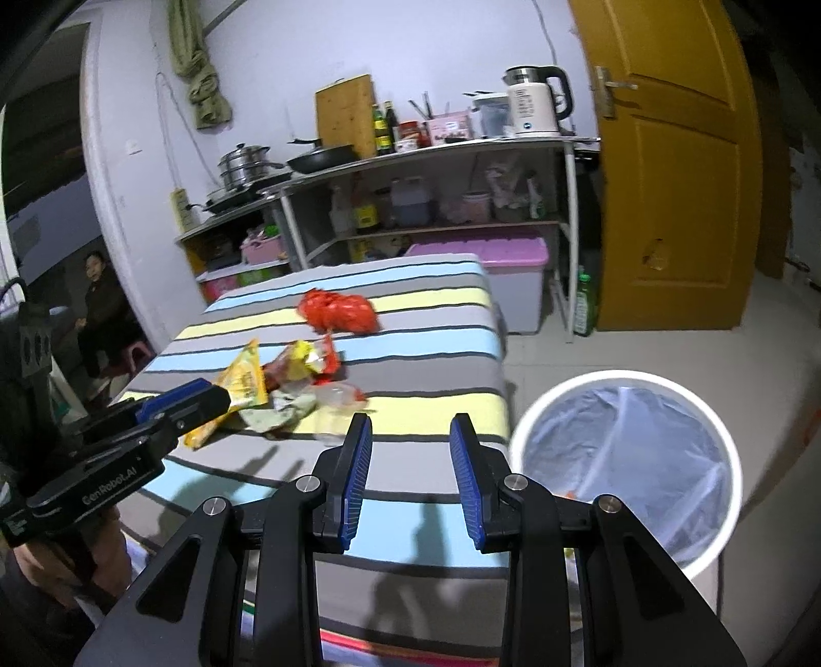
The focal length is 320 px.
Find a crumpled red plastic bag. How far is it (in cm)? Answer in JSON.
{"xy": [339, 311], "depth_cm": 38.0}
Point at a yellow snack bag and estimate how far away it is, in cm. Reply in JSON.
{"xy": [241, 385], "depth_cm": 27.9}
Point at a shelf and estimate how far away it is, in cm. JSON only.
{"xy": [431, 149], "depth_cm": 82.5}
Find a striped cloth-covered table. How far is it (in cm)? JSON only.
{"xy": [442, 354], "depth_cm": 32.1}
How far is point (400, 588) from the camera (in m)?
0.142
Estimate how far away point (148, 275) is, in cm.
111.2
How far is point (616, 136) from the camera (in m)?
0.669
